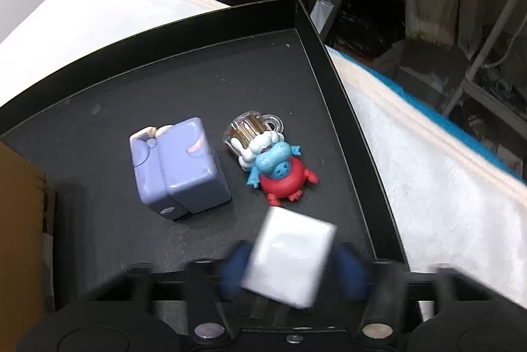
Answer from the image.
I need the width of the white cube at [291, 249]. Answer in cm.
about 3 centimeters
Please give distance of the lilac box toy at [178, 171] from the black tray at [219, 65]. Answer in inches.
about 4 inches
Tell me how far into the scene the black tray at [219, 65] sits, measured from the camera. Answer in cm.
about 20 centimeters
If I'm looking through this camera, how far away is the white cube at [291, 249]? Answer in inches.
about 5 inches
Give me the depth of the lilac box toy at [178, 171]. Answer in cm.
about 12 centimeters
